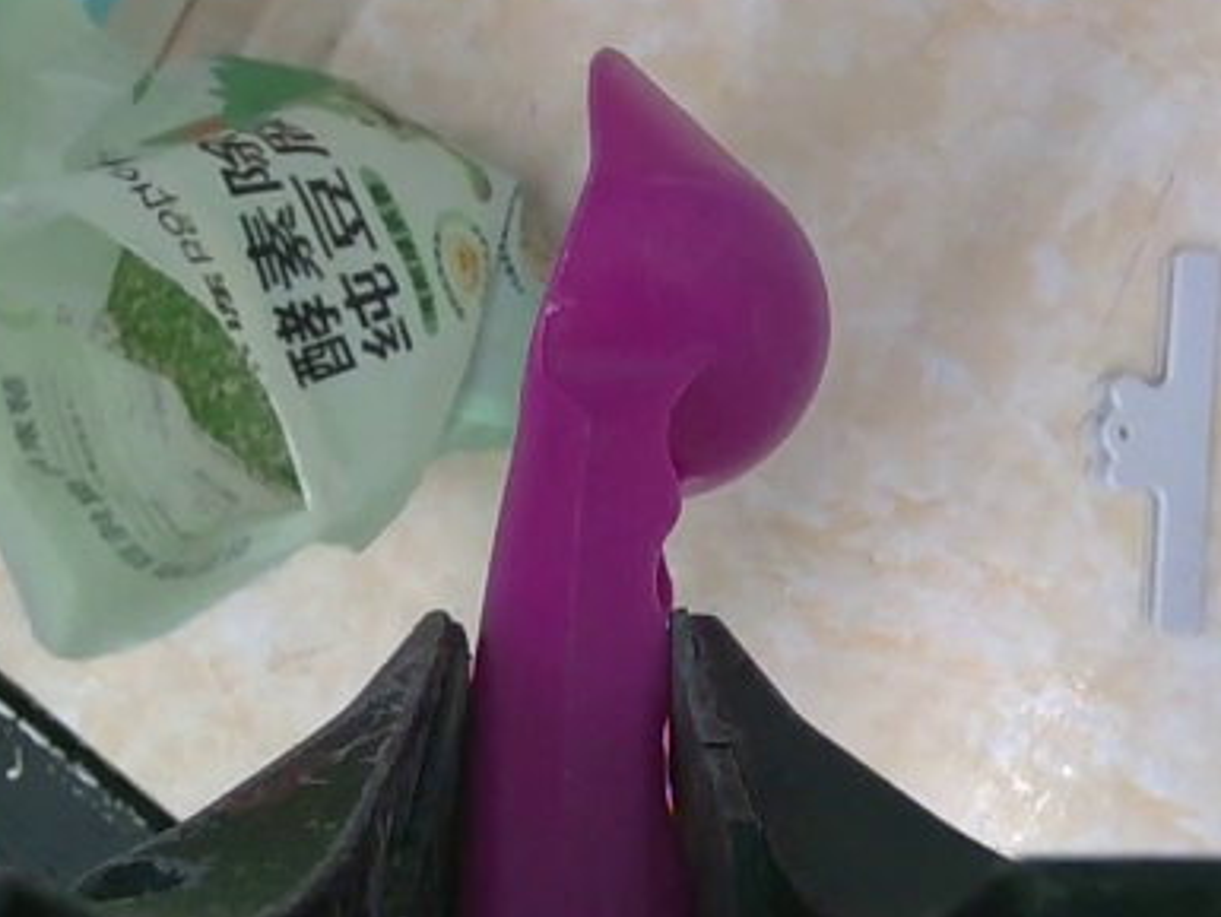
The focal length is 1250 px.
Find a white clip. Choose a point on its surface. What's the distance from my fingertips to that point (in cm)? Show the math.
Where the fingertips would meet: pixel (583, 639), depth ≈ 14.9 cm
White clip: pixel (1155, 429), depth ≈ 47.6 cm
Ahead = object depth - fingertip depth = 47.6 - 14.9 = 32.7 cm
Right of the fingertips ≈ 21.2 cm
Down from the fingertips ≈ -3.6 cm
Distance = sqrt(ahead^2 + right^2 + down^2) = sqrt(32.7^2 + 21.2^2 + (-3.6)^2) = 39.1 cm
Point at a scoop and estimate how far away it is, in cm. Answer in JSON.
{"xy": [683, 318], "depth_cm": 18.6}
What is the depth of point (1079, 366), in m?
0.495
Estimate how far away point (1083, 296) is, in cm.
49.6
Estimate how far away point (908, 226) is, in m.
0.513
